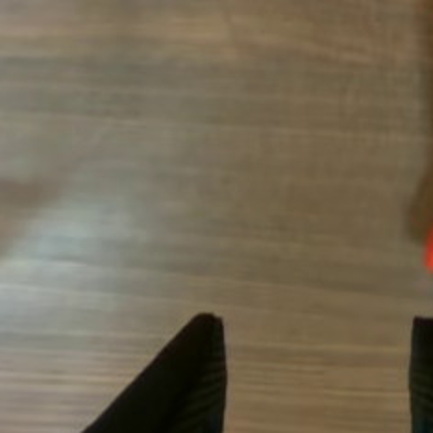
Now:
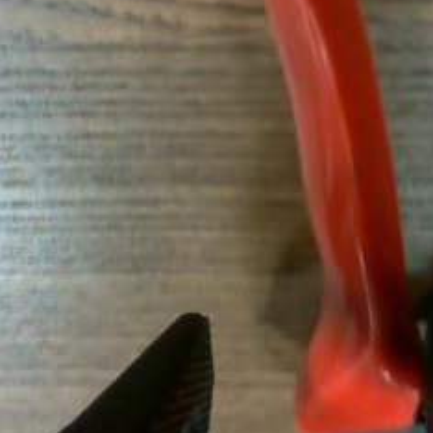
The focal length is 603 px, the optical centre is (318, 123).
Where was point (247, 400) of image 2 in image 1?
[393, 258]
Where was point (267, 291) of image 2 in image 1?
[415, 193]
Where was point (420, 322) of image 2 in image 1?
out of view
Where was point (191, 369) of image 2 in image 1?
on the gripper
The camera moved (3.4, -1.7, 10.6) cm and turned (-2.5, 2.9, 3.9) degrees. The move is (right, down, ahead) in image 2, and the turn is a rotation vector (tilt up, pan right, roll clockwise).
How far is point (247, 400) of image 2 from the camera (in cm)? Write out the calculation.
Match in image 1: (393, 258)
Lens distortion: small
Without the rotation = (393, 258) rotated by (2.5, -2.9, -3.9) degrees = (370, 226)
Parallax in y = 226 − 400 = -174 px
Pixels from centre = 226 − 123 = 103 px
Depth = (focal length × move down − pixels from centre × move ahead) / parallax = (603 × (-1.7) − 103 × 10.6) / (-174) = (-1025.1 − 1091.8) / (-174) = -2116.9 / (-174) = 12.2 cm
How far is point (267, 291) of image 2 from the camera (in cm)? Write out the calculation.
Match in image 1: (415, 193)
Lens distortion: small
Without the rotation = (415, 193) rotated by (2.5, -2.9, -3.9) degrees = (387, 160)
Parallax in y = 160 − 291 = -131 px
Pixels from centre = 160 − 123 = 37 px
Depth = (focal length × move down − pixels from centre × move ahead) / parallax = (603 × (-1.7) − 37 × 10.6) / (-131) = (-1025.1 − 392.2) / (-131) = -1417.3 / (-131) = 10.8 cm
